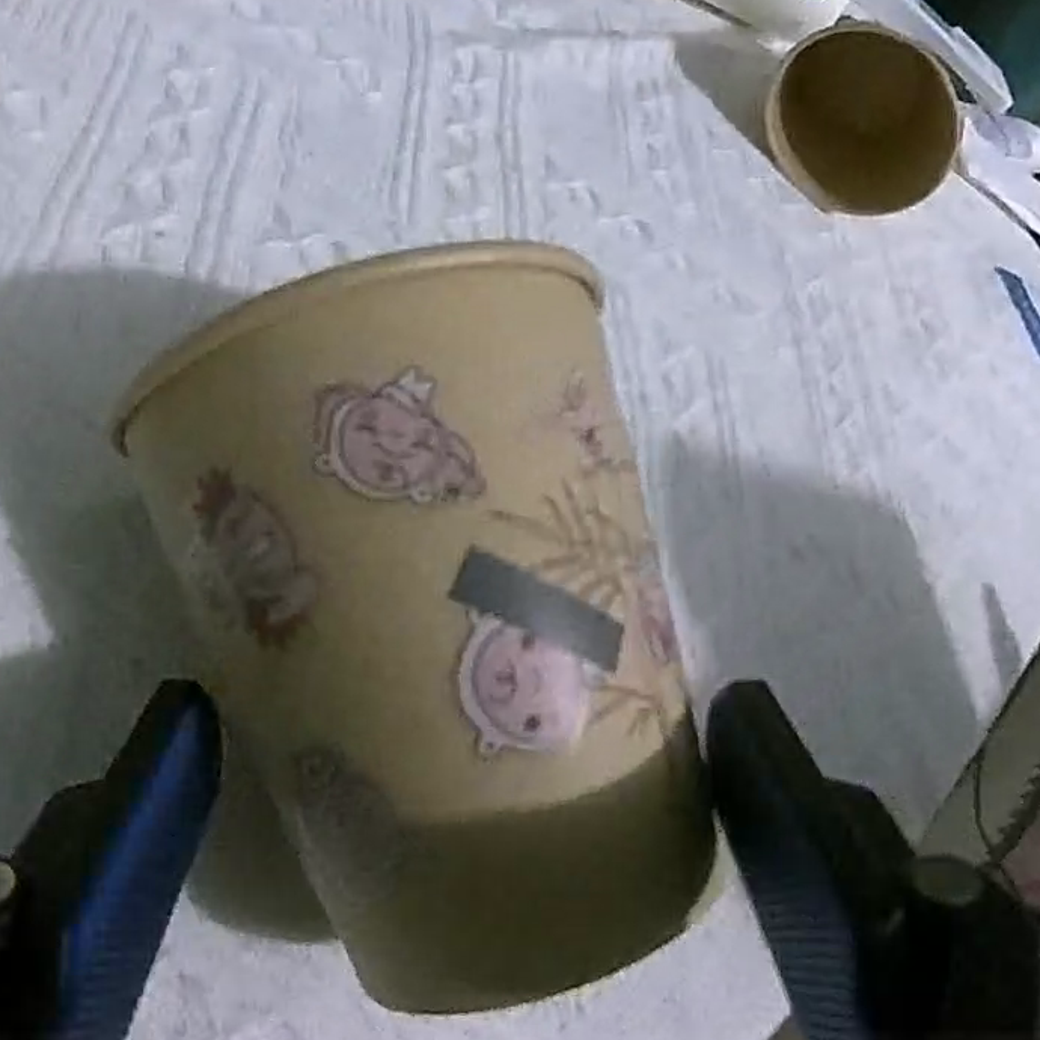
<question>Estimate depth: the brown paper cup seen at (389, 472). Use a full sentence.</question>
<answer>From the viewpoint of this photo, the brown paper cup seen at (389, 472) is 3.7 inches away.</answer>
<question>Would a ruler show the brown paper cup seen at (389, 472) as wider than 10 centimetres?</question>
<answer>no</answer>
